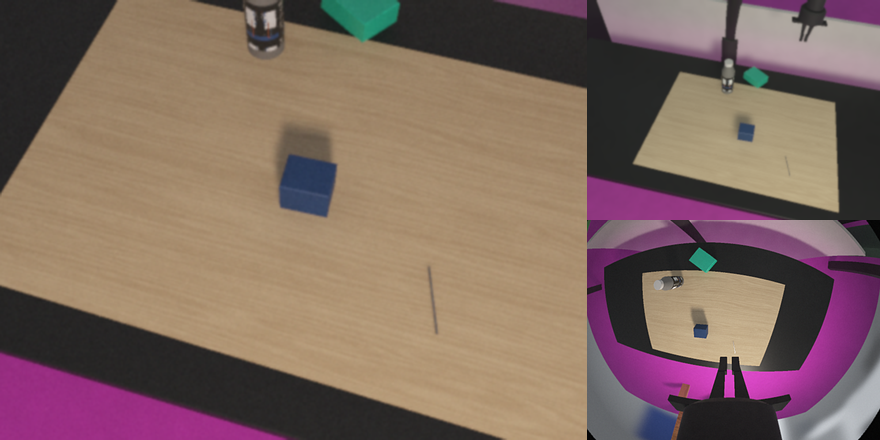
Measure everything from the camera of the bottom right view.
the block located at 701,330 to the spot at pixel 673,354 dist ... 11.1 inches
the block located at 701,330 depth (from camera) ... 16.5 inches
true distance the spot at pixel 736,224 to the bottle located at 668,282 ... 16.7 inches
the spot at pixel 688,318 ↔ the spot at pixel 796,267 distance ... 20.2 inches
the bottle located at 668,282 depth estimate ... 10.5 inches
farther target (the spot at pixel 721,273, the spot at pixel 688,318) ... the spot at pixel 688,318
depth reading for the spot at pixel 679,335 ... 18.9 inches
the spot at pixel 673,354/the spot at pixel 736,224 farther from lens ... the spot at pixel 673,354
